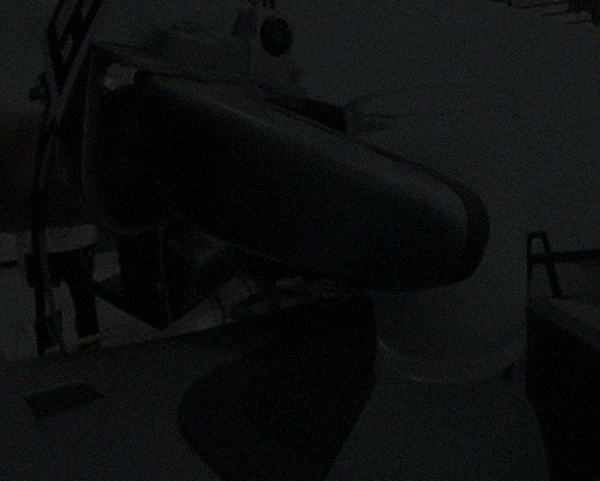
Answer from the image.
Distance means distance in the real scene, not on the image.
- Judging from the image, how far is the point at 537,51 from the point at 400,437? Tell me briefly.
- Roughly 3.16 metres in a straight line.
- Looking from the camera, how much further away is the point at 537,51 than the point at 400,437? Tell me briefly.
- Something like 0.79 metres.
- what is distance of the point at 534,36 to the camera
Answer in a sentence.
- It's roughly 2.11 metres from the lens.
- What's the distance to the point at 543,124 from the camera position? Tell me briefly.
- Depth: 2.33 metres.
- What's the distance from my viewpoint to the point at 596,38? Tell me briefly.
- Approximately 1.78 metres.
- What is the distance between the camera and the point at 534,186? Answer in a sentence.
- It's 2.54 metres away.
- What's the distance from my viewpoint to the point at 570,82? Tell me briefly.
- 2.06 metres from the camera.
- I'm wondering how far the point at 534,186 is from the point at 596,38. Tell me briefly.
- Just about 1.61 metres.
